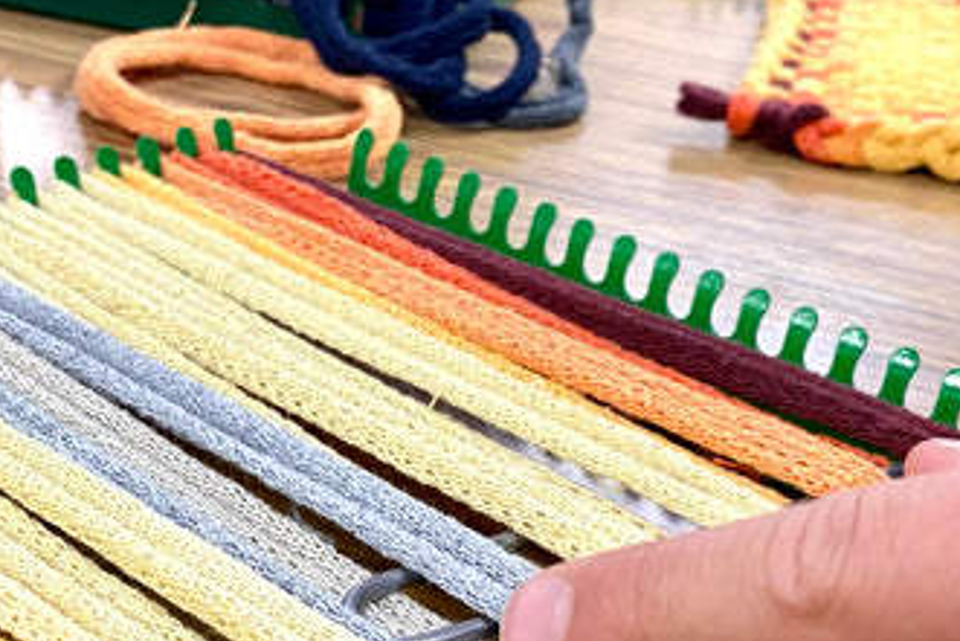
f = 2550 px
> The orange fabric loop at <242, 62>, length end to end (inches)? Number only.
2.5
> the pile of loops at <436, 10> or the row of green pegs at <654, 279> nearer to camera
row of green pegs
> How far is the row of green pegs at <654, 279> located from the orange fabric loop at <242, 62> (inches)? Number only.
4.9
